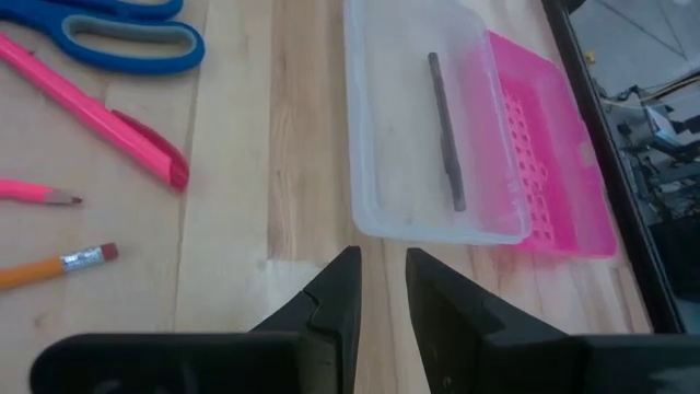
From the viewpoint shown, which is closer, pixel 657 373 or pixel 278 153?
pixel 657 373

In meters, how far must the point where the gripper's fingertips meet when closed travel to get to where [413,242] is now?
0.144

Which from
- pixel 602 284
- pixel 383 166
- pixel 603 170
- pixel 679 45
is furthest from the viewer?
pixel 679 45

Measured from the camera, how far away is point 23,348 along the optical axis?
13.8cm

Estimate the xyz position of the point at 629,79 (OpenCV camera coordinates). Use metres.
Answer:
(2.402, -1.029, 3.045)

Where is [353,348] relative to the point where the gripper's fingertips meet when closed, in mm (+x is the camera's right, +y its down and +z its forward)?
(-10, 15, -30)

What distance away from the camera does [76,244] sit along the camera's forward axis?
0.157 m

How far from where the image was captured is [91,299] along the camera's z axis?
15.3 centimetres

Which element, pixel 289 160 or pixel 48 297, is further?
pixel 289 160

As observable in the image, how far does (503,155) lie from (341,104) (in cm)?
13.1

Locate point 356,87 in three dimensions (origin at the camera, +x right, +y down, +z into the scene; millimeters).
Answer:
(3, -73, 232)

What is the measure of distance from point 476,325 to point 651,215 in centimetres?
313.2

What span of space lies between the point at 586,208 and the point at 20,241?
41.4cm

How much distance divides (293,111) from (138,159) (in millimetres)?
99

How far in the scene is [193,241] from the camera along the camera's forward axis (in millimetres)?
180

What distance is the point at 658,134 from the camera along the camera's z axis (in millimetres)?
2611

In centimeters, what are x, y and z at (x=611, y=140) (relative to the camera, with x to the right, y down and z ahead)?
(31.4, -7.0, 42.6)

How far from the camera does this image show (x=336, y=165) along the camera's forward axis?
240 millimetres

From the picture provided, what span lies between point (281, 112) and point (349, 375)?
0.189 metres

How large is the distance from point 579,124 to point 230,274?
37.1 cm

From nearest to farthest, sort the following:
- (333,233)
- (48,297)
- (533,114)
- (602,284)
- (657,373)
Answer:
1. (657,373)
2. (48,297)
3. (333,233)
4. (602,284)
5. (533,114)

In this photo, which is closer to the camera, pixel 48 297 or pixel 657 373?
pixel 657 373

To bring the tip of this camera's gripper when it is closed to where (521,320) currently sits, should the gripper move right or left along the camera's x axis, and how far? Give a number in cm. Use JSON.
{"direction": "right", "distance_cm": 2.0}

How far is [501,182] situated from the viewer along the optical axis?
0.272m

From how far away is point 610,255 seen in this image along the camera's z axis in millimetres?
310

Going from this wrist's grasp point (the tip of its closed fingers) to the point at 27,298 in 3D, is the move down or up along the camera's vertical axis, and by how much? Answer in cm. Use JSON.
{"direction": "down", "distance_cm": 2.2}

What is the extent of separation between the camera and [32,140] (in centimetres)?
16.2
